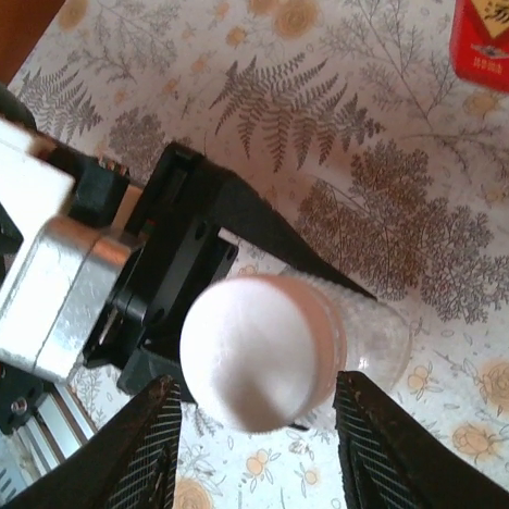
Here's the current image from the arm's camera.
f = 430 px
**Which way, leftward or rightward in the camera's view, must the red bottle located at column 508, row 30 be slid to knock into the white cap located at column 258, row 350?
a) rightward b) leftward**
b

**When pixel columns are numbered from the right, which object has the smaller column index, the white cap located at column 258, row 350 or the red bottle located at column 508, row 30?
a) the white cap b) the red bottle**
b

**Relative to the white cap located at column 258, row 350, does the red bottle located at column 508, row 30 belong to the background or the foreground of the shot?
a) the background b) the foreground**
a

